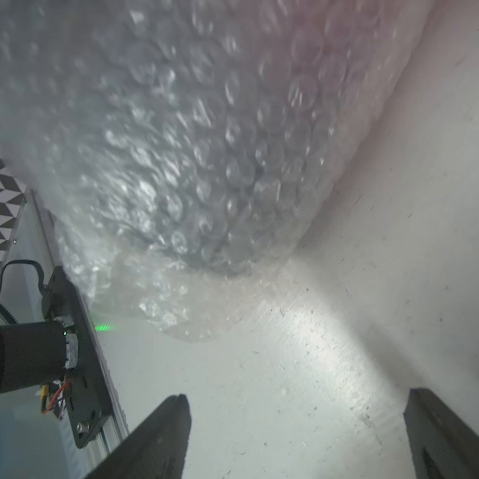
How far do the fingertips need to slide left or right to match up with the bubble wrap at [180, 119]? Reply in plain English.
About 2.5 cm left, I think.
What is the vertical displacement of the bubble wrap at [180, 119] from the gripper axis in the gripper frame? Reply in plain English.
8.5 cm up relative to the gripper axis.
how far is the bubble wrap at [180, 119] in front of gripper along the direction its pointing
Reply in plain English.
About 1.7 cm along the axis.
